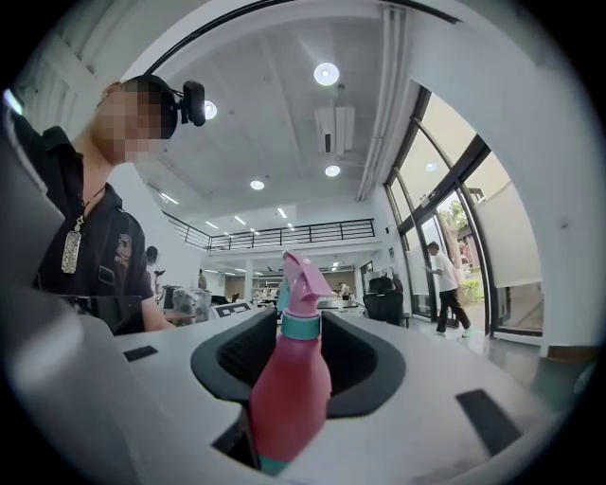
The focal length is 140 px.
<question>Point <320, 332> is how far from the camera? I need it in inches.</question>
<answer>3.4 inches</answer>
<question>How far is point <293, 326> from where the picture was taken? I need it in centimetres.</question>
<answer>8.5 centimetres</answer>
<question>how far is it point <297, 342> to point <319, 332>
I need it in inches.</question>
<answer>0.6 inches</answer>
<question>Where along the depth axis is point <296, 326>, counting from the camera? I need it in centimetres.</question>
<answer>8.5 centimetres</answer>
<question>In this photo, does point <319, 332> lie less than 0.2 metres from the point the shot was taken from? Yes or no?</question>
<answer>Yes</answer>
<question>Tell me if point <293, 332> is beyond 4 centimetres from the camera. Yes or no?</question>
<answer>Yes</answer>
